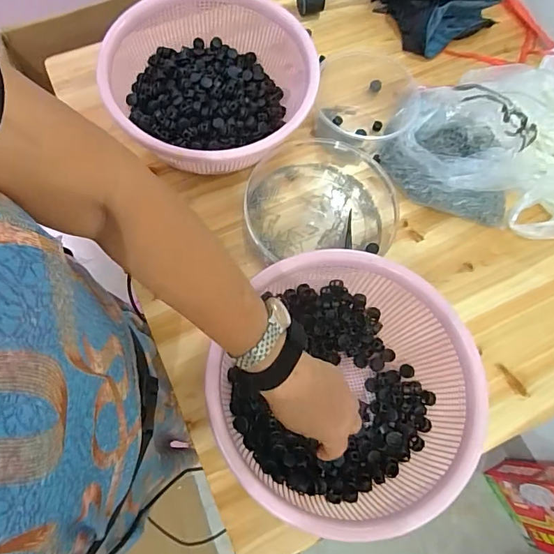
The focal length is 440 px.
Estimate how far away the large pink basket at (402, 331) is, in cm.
48.7
